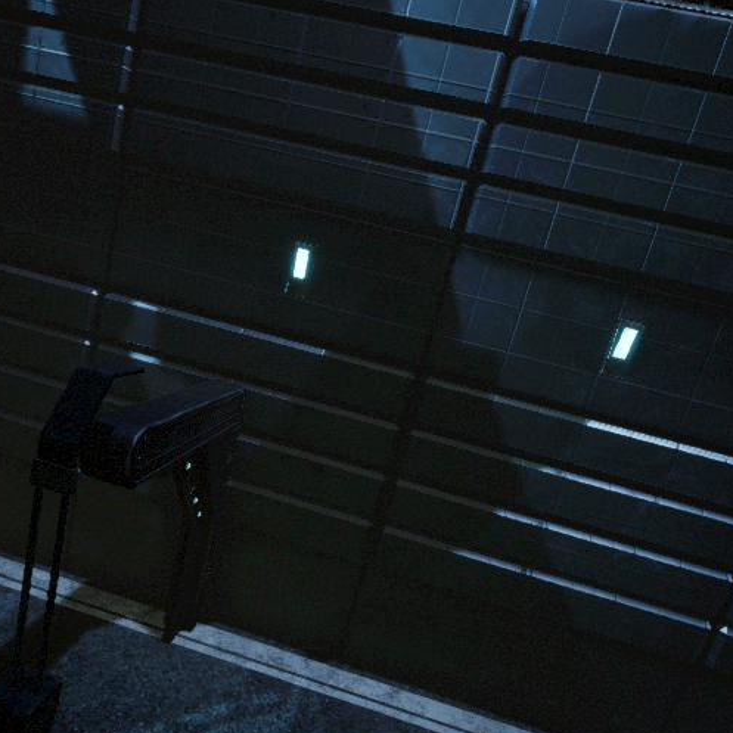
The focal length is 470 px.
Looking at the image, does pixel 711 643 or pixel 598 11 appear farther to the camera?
pixel 711 643

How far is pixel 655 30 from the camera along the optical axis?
741 centimetres

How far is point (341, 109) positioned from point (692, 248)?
19.1ft

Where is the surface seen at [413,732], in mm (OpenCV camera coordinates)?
(814, 6366, 7814)

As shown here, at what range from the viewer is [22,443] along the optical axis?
29.0ft

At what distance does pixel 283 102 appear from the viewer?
25.9 ft

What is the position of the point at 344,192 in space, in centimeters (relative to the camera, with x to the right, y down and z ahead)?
(-39, -281, 794)

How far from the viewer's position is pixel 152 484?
8.69 metres

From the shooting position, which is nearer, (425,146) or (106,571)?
(425,146)

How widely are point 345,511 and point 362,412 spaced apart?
1.90 m

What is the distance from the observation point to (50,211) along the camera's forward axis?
8.59 m

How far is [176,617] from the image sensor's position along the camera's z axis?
8179 millimetres

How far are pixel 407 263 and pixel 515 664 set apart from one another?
7.62m

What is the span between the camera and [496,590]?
8325 millimetres

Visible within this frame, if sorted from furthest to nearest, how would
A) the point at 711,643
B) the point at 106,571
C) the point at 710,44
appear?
the point at 106,571, the point at 711,643, the point at 710,44

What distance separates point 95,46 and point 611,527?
1187 cm

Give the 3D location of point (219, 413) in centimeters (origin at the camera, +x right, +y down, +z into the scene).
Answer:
(-234, 77, 728)

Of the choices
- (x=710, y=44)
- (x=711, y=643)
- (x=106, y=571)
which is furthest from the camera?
(x=106, y=571)

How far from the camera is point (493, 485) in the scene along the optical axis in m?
8.17

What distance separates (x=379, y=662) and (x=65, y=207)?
10.5m

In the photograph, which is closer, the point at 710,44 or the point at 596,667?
the point at 710,44

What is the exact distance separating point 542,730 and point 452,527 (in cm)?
446

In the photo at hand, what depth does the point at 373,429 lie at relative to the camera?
27.1 ft
